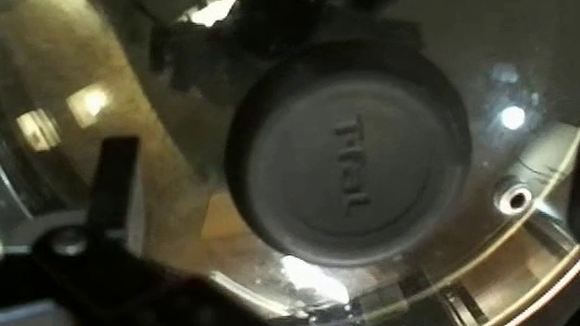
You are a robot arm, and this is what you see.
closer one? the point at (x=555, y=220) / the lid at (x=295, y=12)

the lid at (x=295, y=12)

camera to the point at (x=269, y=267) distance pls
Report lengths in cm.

27.7 centimetres

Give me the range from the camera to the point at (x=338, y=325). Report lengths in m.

0.282 metres

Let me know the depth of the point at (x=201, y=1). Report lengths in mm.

240 millimetres

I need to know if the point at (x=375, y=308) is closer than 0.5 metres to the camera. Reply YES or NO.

YES

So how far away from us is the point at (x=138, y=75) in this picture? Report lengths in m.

0.247 metres

